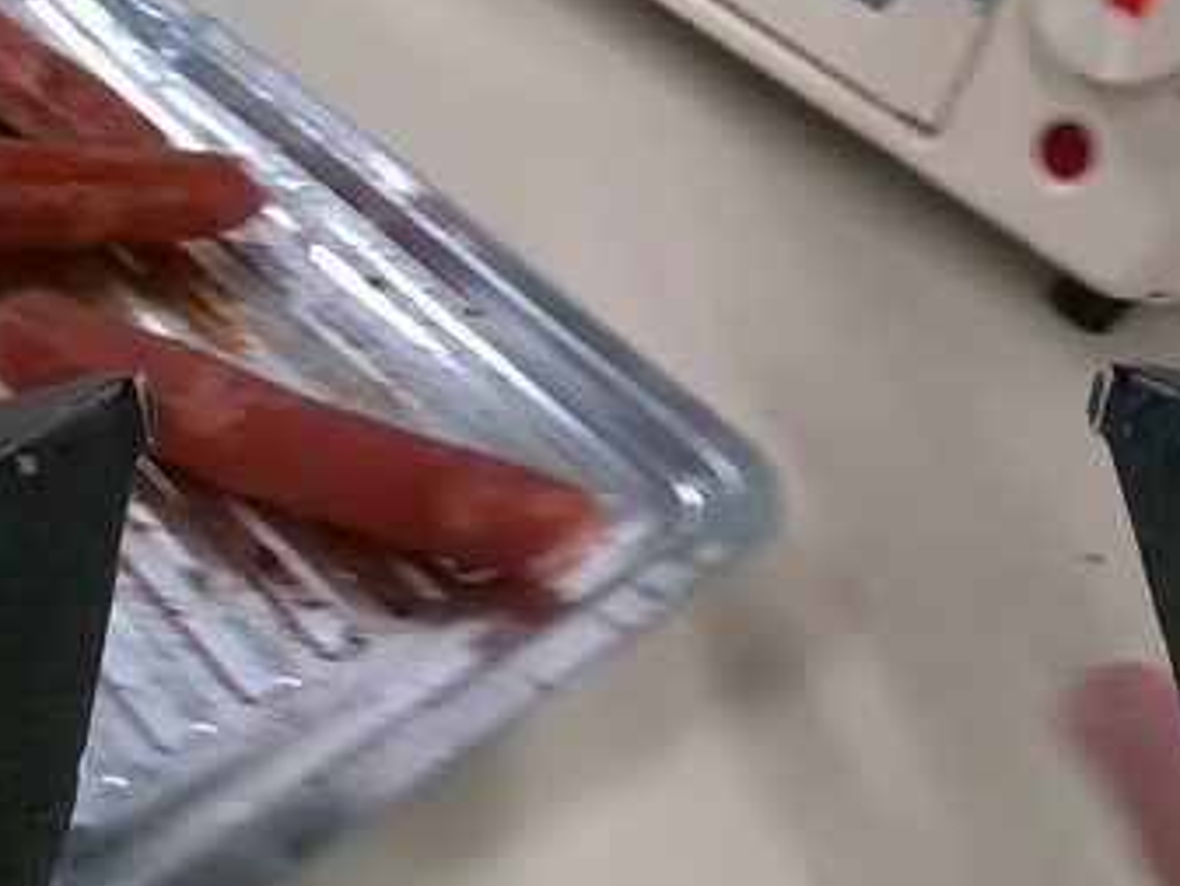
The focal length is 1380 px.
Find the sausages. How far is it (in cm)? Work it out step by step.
Pixel: (288, 443)
Opposite edges: (271, 507), (310, 398)
Size in pixels = sqrt((310 - 271)**2 + (507 - 398)**2) = 116 px
True size ~ 1.7 cm
Depth = focal length * true size / size in pixels = 1380 * 1.7 / 116 = 20.2 cm
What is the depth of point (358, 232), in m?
0.27
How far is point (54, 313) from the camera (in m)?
0.20
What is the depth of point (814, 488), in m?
0.24
